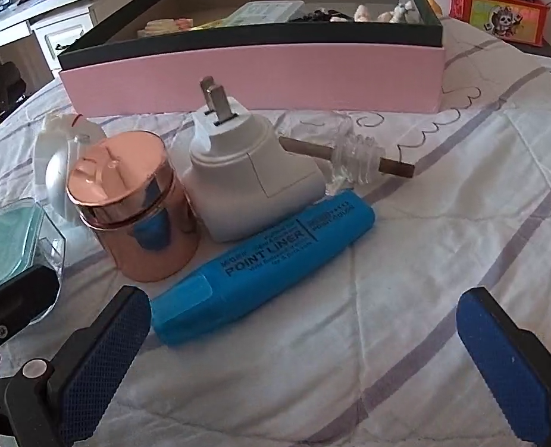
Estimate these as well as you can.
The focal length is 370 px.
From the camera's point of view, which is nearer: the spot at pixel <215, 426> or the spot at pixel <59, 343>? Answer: The spot at pixel <215, 426>
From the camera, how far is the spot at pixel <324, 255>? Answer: 14.7cm
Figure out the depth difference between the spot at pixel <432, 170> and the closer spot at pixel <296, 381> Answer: 5.6cm
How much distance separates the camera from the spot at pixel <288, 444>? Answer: 10.6cm
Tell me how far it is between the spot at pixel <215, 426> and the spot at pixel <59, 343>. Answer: 8.0cm
